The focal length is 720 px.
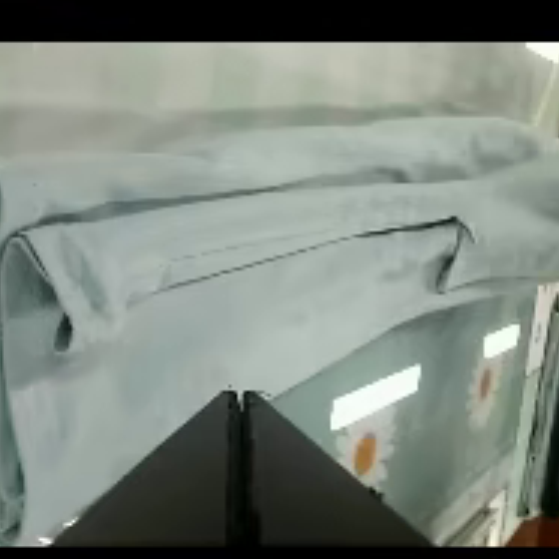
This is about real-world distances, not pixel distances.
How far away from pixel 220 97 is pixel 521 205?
1.043 ft

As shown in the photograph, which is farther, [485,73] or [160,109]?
[485,73]

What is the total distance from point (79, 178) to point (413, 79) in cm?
33.2

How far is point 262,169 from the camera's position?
41.5 centimetres

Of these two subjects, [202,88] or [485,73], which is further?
[485,73]

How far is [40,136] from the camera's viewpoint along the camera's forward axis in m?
0.286

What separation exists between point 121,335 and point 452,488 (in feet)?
1.807

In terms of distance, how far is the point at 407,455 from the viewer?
66.6 cm

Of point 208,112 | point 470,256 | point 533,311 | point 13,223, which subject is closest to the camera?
point 13,223

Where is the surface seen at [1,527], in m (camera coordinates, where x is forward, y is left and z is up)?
(0.296, 0.117, -0.104)

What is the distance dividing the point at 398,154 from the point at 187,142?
21.4 cm

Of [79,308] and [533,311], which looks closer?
[79,308]

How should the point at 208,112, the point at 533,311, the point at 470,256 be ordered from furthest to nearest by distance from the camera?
the point at 533,311
the point at 470,256
the point at 208,112

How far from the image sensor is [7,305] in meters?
0.285

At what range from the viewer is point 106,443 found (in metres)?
0.341

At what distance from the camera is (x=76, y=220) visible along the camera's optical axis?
0.306m

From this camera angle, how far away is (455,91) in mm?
629

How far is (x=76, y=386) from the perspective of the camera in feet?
1.055

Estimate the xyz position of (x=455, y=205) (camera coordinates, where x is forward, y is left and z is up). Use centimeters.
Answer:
(56.5, -13.5, 5.7)

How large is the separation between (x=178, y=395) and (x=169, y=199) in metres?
0.104

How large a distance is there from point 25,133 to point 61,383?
0.355 ft

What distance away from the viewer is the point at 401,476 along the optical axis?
66.0 cm

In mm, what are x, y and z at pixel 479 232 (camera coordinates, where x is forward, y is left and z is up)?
(581, -158, 37)
